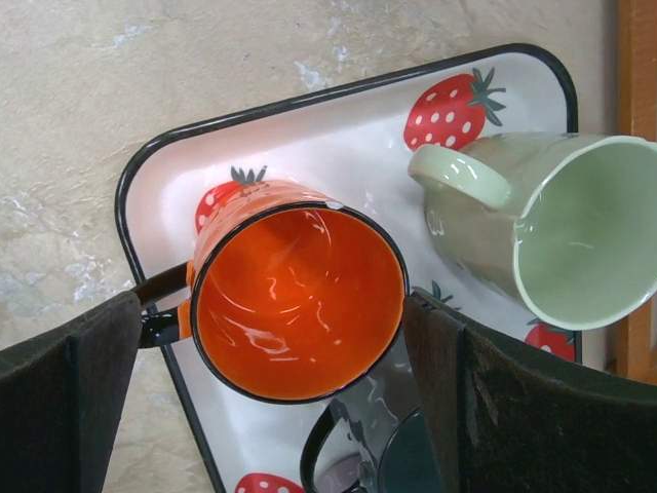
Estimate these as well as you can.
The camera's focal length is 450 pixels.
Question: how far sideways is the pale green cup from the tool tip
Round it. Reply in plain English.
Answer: Should be 16 cm to the right.

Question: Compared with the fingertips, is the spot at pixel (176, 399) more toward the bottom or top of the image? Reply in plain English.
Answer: The spot at pixel (176, 399) is closer to the bottom edge than the fingertips.

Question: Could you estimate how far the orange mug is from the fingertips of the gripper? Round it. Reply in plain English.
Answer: Looks like 9 cm.

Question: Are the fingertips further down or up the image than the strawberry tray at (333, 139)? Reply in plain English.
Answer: The fingertips are further down in the image.

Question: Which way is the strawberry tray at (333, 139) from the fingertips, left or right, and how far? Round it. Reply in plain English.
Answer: Close to 3 cm to the right.

